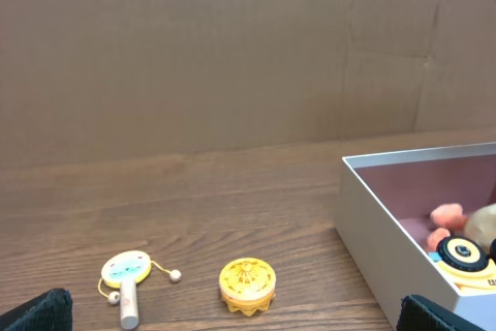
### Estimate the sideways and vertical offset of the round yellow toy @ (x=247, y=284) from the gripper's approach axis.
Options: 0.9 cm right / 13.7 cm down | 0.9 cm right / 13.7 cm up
0.9 cm right / 13.7 cm down

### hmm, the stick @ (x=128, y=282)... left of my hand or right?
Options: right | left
left

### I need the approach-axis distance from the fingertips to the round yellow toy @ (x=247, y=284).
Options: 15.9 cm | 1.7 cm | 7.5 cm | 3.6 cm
15.9 cm

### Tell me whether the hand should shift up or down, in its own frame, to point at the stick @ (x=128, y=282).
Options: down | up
down

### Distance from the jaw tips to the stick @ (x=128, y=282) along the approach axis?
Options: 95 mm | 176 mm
176 mm

